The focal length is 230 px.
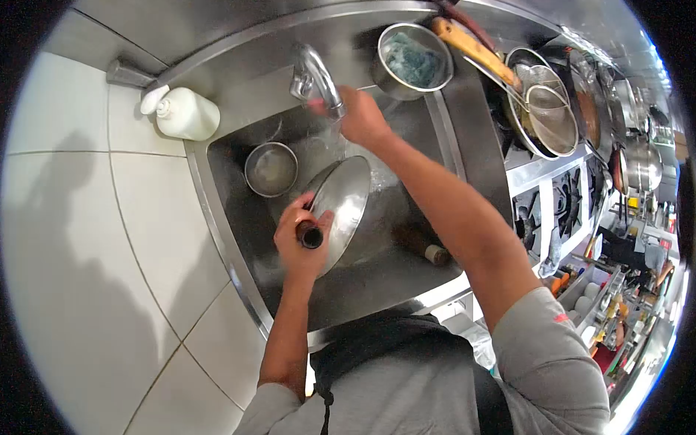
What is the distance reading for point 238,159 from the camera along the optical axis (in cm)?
59.8

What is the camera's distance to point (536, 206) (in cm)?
57.1

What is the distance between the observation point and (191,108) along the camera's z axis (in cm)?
28.4

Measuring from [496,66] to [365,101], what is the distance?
0.248 meters

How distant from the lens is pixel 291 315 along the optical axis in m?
0.348

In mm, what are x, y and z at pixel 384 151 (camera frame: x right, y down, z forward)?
(55, -101, 336)

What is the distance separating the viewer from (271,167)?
0.694 metres

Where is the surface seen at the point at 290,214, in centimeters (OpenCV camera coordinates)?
(-9.5, -0.5, 37.0)

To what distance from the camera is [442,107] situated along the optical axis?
44.8 cm

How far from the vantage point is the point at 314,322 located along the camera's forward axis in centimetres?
72.1

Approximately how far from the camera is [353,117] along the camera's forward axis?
0.331 meters

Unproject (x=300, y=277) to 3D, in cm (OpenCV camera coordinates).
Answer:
(-7.6, 9.6, 35.0)

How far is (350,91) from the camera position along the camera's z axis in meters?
0.327

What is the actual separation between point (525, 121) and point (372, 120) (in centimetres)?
41.5

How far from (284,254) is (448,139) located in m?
0.428
